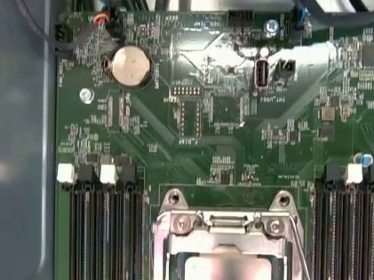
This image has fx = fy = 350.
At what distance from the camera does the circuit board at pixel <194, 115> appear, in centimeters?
Roughly 18 cm from the viewpoint.
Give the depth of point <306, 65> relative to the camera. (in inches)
Maybe 7 in.
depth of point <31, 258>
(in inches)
Estimated at 7 in.
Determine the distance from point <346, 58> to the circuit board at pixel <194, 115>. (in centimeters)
8 cm
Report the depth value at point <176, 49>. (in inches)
Depth: 7 in.
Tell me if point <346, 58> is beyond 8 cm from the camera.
yep
